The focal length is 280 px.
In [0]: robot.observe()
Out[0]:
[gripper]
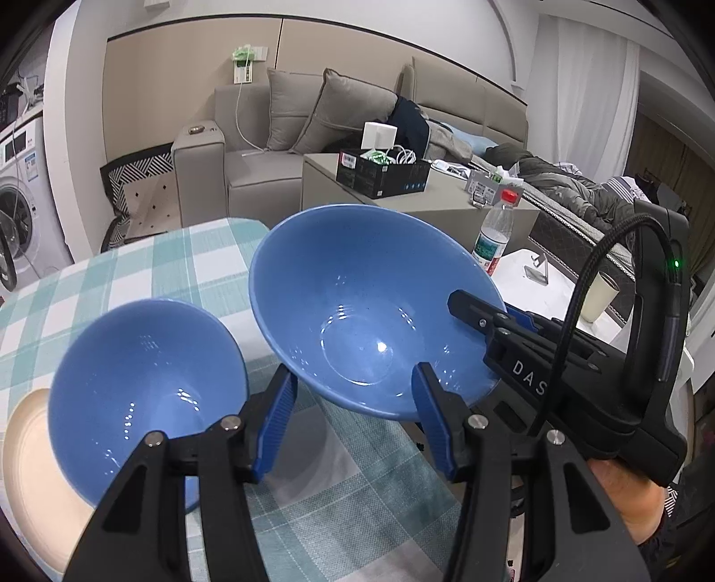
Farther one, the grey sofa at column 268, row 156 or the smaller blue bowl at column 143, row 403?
grey sofa
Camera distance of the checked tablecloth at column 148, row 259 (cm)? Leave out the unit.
35.8
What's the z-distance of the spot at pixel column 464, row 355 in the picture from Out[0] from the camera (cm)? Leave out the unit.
17.3
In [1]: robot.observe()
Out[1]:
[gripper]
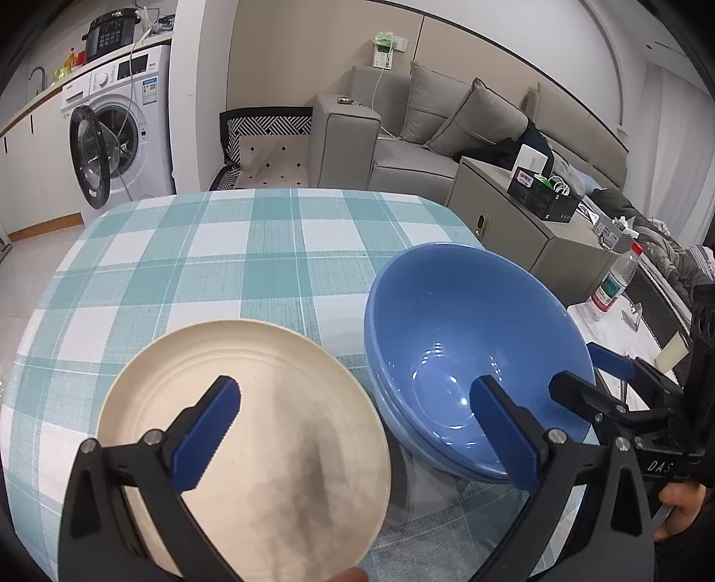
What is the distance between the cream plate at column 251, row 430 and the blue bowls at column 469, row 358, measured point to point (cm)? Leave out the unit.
18.4
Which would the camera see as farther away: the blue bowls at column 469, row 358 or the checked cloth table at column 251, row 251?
checked cloth table
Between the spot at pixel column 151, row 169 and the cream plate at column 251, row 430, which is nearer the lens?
cream plate at column 251, row 430
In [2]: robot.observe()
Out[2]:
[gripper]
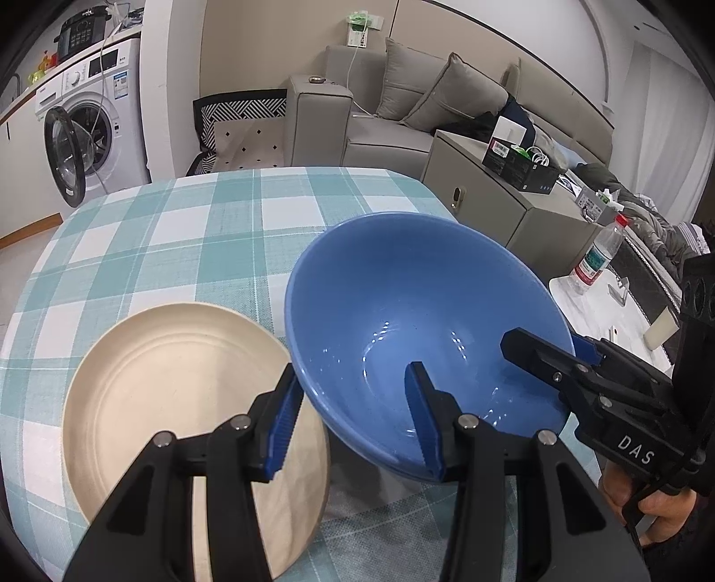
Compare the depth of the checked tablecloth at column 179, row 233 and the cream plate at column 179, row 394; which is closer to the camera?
cream plate
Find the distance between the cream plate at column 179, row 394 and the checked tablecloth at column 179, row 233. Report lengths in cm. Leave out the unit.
21.2
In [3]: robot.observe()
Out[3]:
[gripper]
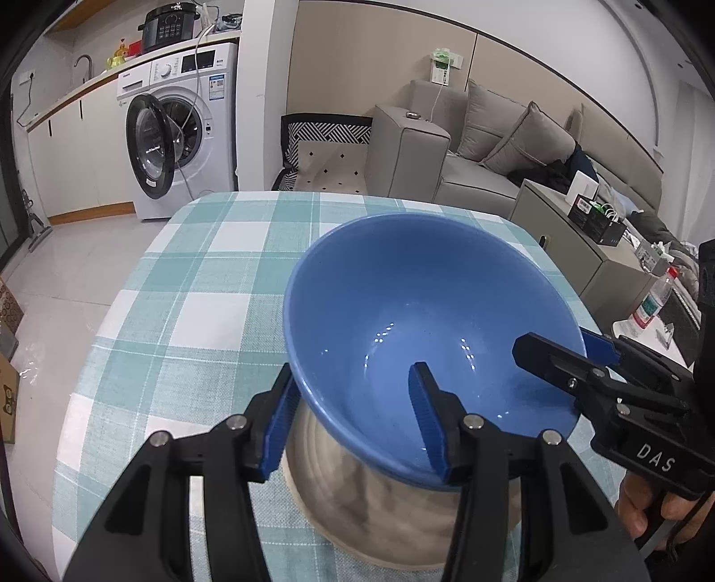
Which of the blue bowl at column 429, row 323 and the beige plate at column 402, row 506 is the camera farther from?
blue bowl
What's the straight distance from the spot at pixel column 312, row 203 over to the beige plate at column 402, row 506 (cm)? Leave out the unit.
43.3
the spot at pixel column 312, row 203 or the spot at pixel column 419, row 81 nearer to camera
spot at pixel column 312, row 203
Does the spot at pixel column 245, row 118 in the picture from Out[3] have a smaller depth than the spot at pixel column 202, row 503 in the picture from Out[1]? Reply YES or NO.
NO
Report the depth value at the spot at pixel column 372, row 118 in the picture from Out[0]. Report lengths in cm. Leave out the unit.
111.3
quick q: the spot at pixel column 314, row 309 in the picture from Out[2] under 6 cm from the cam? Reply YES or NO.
NO
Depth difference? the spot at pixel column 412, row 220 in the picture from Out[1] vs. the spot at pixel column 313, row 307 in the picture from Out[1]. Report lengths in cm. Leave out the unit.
16.3
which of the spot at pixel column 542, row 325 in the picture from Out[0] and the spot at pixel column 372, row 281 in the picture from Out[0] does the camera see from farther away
spot at pixel column 372, row 281 in the picture from Out[0]
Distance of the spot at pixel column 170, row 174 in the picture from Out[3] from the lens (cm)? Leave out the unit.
77.6
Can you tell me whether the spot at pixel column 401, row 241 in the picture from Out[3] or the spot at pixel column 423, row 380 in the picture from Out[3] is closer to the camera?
spot at pixel column 423, row 380 in the picture from Out[3]
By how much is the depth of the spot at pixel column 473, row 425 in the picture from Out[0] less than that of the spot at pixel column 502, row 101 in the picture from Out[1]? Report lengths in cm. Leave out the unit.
81.8
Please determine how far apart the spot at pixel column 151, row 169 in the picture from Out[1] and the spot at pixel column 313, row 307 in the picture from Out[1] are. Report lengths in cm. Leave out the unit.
117.7
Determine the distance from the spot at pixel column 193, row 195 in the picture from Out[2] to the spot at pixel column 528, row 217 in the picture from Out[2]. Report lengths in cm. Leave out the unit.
60.3
